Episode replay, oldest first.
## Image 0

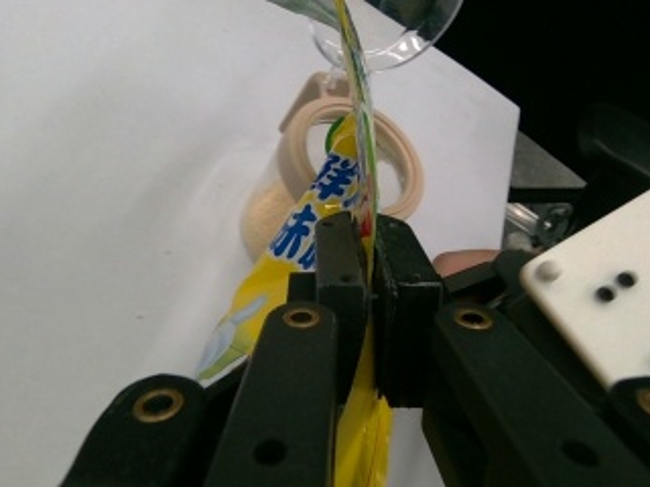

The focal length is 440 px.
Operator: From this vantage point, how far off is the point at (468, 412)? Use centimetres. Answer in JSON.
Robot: {"result_cm": 6.2}
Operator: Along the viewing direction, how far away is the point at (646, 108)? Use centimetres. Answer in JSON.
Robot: {"result_cm": 96.5}
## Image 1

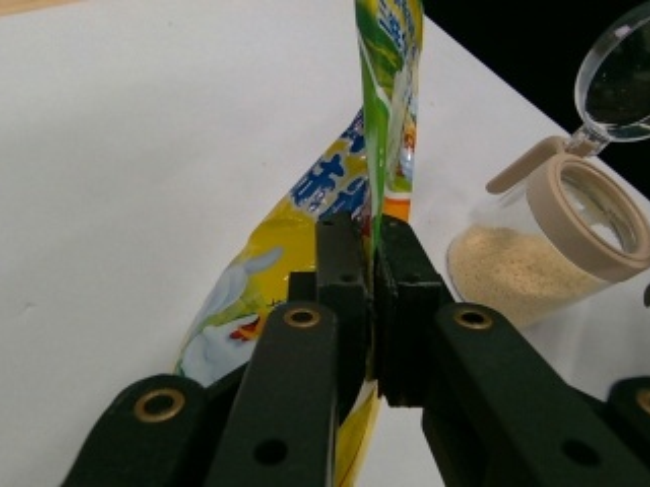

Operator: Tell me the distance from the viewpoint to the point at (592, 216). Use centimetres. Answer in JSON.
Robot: {"result_cm": 28.4}
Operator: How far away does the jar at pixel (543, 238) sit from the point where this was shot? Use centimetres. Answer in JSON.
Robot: {"result_cm": 24.8}
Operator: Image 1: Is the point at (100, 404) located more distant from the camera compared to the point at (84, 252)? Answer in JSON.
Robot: {"result": false}
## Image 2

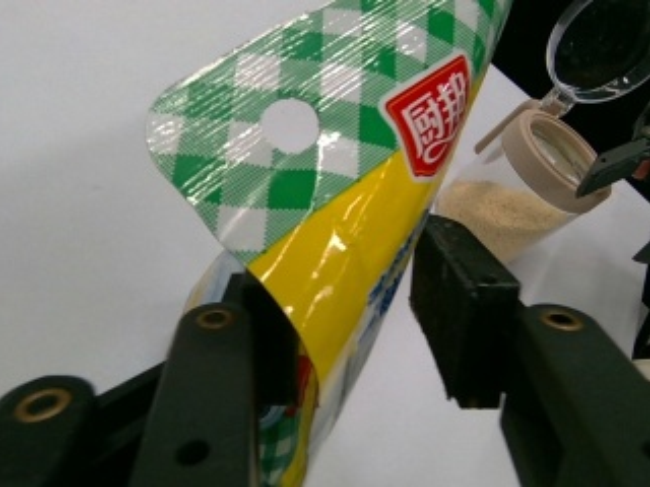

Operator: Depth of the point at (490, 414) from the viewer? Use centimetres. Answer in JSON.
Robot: {"result_cm": 27.3}
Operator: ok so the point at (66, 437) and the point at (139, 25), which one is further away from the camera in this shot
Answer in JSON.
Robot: {"result": "point at (139, 25)"}
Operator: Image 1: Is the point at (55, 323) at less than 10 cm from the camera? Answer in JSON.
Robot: {"result": false}
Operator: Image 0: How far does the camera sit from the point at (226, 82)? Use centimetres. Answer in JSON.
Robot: {"result_cm": 33.6}
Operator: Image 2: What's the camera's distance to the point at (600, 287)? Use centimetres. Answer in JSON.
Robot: {"result_cm": 40.3}
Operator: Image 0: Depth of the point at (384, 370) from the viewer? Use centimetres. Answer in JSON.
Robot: {"result_cm": 8.4}
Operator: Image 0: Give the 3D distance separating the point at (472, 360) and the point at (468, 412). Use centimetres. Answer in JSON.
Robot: {"result_cm": 0.7}
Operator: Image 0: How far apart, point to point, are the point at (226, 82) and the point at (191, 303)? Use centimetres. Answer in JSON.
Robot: {"result_cm": 17.8}
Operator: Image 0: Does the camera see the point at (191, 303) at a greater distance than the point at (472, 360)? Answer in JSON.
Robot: {"result": true}
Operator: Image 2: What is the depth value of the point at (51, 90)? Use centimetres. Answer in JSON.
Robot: {"result_cm": 25.3}
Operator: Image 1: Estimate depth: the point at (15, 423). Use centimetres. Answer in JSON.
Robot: {"result_cm": 15.9}
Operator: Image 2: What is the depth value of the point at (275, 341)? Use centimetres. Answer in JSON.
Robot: {"result_cm": 8.3}
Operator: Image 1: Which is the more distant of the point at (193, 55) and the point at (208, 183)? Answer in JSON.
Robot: {"result": "point at (193, 55)"}
